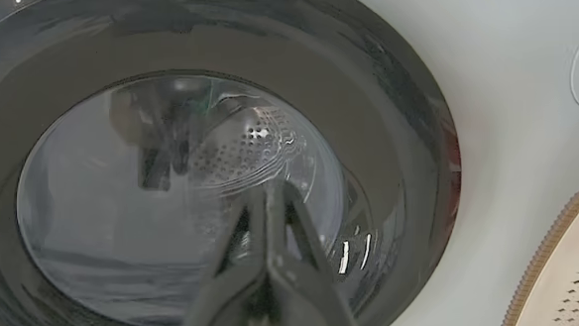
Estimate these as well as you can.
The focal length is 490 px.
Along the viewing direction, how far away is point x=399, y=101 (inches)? 16.0 in
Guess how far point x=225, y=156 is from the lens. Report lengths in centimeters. 47.5 cm
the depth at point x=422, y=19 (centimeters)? 40.7 cm
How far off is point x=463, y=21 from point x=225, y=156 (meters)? 0.246 m
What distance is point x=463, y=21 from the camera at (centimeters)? 41.6 cm
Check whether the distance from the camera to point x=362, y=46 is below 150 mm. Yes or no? No
